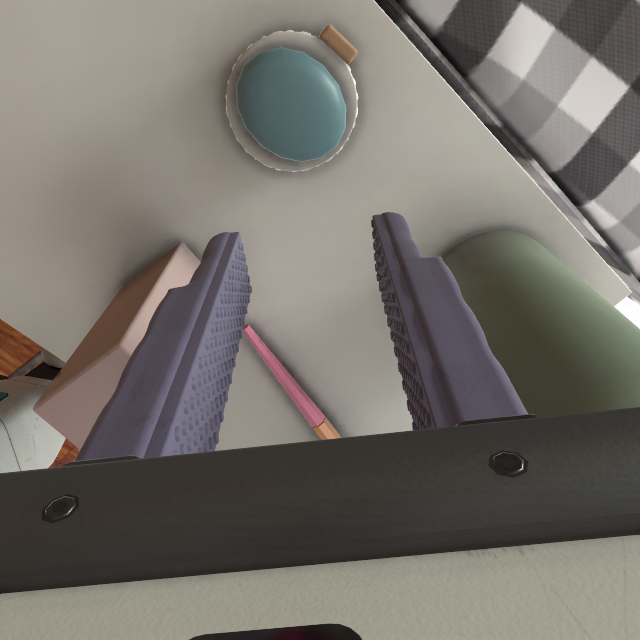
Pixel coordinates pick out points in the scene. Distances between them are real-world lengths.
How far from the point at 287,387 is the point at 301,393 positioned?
0.038 feet

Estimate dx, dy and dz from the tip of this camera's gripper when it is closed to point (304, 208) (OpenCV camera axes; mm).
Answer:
(-6, -44, 140)

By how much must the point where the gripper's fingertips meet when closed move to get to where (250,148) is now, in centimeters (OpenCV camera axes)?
(-3.3, -6.7, 9.5)

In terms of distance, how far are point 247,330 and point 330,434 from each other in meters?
0.101

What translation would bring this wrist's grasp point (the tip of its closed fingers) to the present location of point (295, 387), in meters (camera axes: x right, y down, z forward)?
(-0.013, 0.071, 0.185)

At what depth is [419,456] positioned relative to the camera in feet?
0.245

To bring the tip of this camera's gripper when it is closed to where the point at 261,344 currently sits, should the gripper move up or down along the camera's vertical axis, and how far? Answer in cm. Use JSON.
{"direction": "down", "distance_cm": 4.1}

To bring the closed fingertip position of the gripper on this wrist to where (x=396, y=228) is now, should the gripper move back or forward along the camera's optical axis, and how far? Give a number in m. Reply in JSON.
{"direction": "back", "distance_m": 0.024}

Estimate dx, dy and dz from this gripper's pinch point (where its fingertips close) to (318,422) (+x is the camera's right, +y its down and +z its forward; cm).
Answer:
(0.3, 9.7, 19.6)

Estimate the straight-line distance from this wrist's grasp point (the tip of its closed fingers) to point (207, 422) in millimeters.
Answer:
93

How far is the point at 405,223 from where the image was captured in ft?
0.618

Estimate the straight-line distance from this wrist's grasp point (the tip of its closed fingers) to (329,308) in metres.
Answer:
0.172

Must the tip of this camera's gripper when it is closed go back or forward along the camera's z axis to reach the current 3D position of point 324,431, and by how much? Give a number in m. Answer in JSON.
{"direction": "forward", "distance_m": 0.199}

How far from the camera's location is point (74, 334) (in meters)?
0.381

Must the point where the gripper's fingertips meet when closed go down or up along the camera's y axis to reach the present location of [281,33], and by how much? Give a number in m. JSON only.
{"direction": "up", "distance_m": 0.117}

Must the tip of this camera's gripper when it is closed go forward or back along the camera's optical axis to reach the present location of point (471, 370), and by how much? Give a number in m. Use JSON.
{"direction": "back", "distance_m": 0.099}

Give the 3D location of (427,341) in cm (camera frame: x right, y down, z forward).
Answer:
(2.3, 0.5, 12.0)

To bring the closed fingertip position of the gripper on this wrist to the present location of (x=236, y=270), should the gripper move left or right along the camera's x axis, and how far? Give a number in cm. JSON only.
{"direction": "left", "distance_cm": 2.4}

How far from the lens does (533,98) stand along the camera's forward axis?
53.2cm
